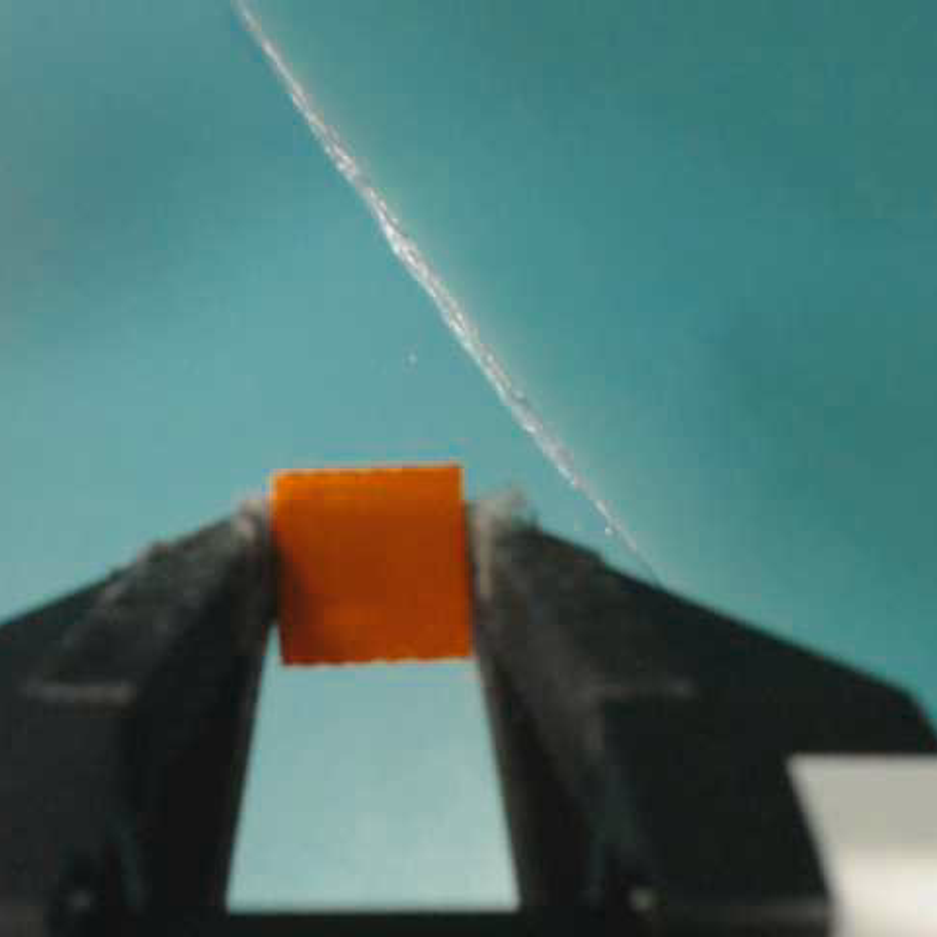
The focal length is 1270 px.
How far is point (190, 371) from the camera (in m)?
0.33
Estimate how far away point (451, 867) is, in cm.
33.1
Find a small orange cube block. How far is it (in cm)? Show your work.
Pixel: (369, 563)
Endpoints: (366, 466), (374, 661)
Span in pixels = √((374 - 366)² + (661 - 466)²) = 195 px
Physical span ≈ 2.4 cm
Depth = focal length · physical span / span in pixels = 1270 · 2.4 / 195 = 15.6 cm
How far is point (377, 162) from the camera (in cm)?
33.4
